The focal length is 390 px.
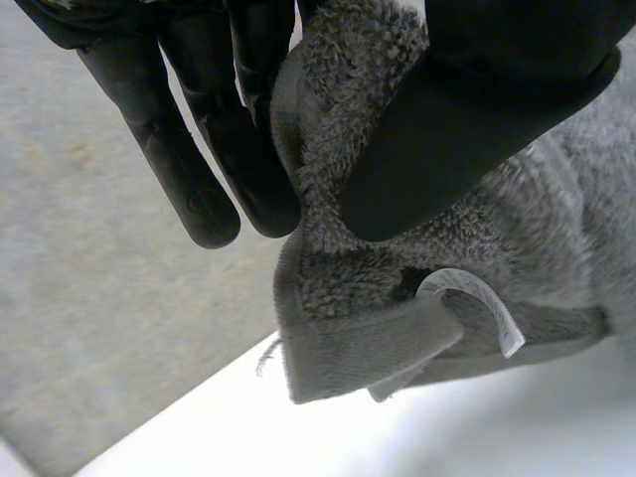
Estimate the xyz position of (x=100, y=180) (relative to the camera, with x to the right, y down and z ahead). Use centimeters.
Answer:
(-33.5, -9.5, 59.6)

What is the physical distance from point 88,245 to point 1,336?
177 mm

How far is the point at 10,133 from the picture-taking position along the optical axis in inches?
21.84

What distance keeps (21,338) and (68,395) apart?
4.40 inches

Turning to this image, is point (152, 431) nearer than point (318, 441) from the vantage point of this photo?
No

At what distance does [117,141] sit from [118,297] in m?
0.245

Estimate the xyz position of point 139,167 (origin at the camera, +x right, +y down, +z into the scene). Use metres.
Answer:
(-0.283, -0.117, 0.612)

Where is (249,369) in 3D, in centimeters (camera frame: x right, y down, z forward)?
(-11.0, 20.2, 61.8)

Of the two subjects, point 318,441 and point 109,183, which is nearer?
point 318,441

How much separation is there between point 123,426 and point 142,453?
0.107 meters

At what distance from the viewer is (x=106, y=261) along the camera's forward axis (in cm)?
60.8

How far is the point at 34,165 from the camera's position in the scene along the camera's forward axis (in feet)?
1.860

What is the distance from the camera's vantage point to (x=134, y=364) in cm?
63.1

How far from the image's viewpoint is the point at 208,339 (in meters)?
0.666

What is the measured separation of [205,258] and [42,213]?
24.5 centimetres

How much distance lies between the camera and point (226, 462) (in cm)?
43.3

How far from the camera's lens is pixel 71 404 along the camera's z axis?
60.6 centimetres

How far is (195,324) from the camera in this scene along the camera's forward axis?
0.658 metres

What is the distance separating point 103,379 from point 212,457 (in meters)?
0.275

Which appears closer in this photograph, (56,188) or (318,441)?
(318,441)

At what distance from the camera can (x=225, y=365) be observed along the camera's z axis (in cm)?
67.5
